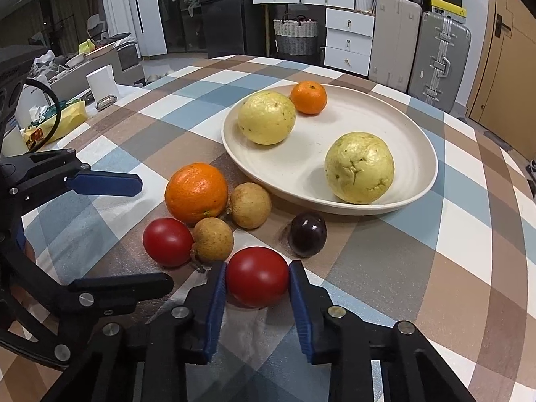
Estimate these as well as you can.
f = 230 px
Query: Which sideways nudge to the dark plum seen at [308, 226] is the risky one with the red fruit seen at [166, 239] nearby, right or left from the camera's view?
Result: left
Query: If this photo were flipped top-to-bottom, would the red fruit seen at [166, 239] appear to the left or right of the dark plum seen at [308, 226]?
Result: left
